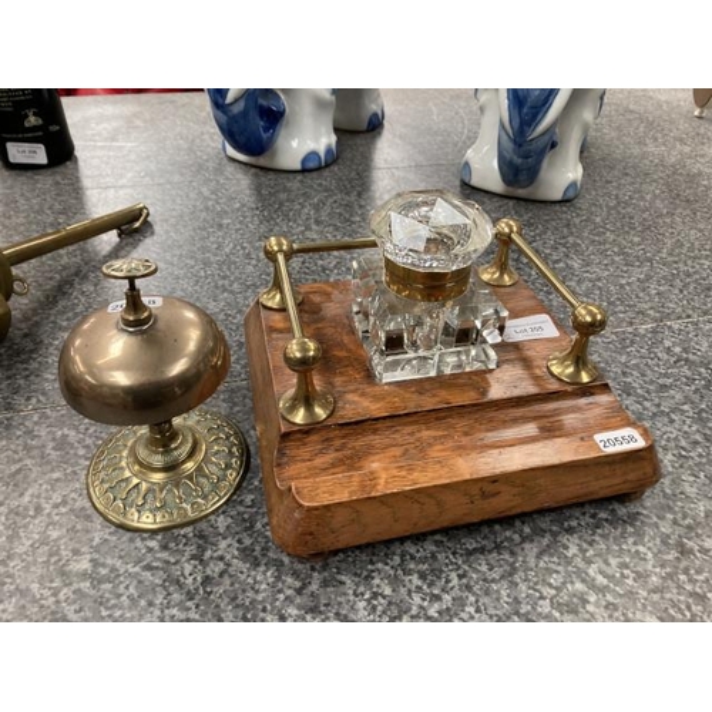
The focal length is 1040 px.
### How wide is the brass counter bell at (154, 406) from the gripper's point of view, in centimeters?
Probably around 7 cm.

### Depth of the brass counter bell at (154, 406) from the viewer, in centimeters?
Looks like 47 cm.

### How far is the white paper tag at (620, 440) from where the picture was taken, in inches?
The camera is 21 in from the white paper tag at (620, 440).

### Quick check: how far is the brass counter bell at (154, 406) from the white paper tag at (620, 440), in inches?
I'd say 9 in.

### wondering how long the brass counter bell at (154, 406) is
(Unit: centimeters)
Approximately 13 cm.

